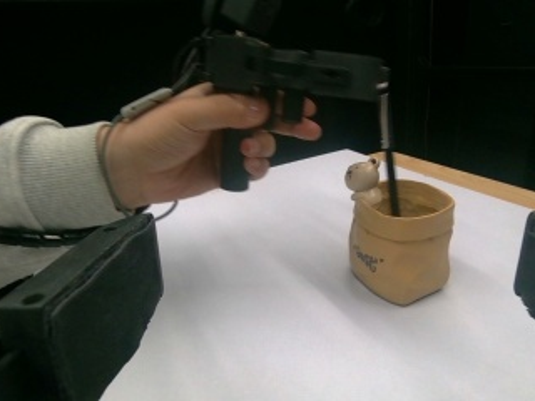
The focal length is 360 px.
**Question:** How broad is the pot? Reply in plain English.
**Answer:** Best guess: 8 centimeters.

